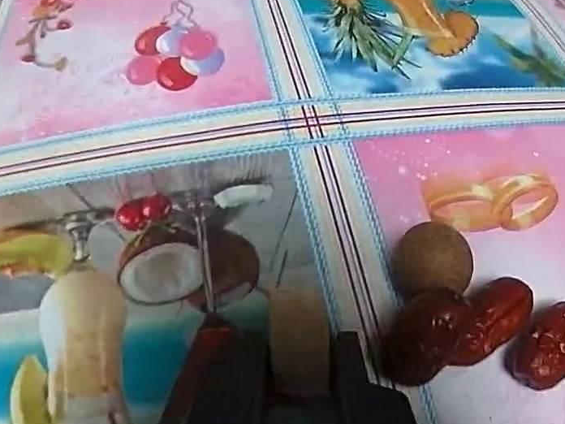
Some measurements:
If someone pokes the right side of the pale chunk from the camera's perspective, does it slide closer or farther with respect to the brown round fruit located at (433, 259)? Return JSON.

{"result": "farther"}

Shove the brown round fruit located at (433, 259) toward the pale chunk: does it go left or right in this picture? Return JSON.

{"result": "left"}

If rows were numbered upward starting from the bottom edge, which of the pale chunk or the brown round fruit located at (433, 259) would be in a lower-numbered row? Return JSON.

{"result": "the pale chunk"}

